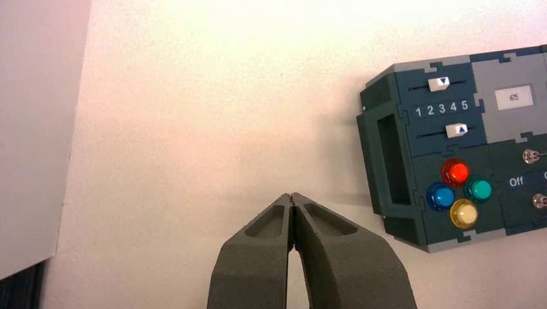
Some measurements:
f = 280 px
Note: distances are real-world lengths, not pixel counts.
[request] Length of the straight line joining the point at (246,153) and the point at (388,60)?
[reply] 23.2 centimeters
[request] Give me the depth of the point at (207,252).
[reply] 34.2 centimeters
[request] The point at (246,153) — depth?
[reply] 35.3 centimeters
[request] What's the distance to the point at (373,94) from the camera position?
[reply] 34.9 centimeters
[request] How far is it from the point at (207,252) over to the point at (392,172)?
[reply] 24.3 centimeters
